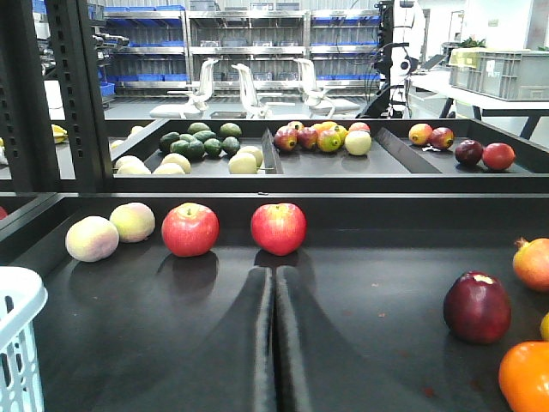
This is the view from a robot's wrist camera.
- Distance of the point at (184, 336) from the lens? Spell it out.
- Fifty-five centimetres
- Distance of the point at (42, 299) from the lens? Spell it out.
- Thirty-eight centimetres
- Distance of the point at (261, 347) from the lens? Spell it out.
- Eight centimetres
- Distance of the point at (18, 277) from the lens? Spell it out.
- Forty centimetres
